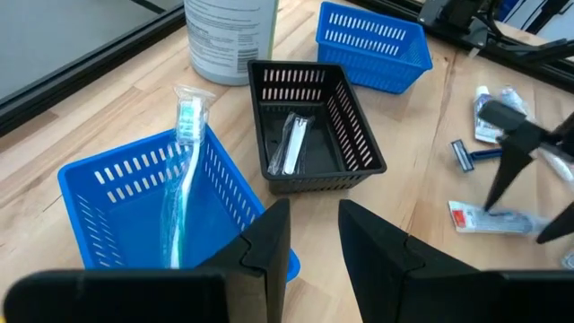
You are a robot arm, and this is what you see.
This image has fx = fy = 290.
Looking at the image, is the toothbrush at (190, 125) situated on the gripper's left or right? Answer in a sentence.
From the hand's current position, the toothbrush at (190, 125) is to the left.
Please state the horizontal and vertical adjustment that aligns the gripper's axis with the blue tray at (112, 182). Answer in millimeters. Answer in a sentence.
The alignment correction needed for the blue tray at (112, 182) in the end effector's frame is 156 mm left and 39 mm down.
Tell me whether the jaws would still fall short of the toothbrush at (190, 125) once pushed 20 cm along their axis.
no
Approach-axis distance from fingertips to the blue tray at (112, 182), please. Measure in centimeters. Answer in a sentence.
The fingertips would come level with the blue tray at (112, 182) after a forward move of 12.0 cm.
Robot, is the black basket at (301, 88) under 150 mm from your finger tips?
no
